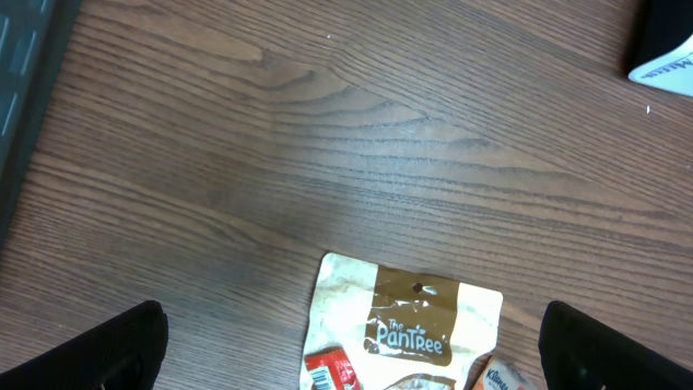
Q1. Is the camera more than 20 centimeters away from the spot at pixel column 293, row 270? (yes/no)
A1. yes

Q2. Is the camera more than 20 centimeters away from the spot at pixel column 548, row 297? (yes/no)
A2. yes

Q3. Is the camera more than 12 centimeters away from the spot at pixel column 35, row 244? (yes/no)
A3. yes

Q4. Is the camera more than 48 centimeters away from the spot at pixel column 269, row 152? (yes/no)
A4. no

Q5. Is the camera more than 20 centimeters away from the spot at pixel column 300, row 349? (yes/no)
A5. yes

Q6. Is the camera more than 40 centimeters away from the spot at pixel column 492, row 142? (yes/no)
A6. no

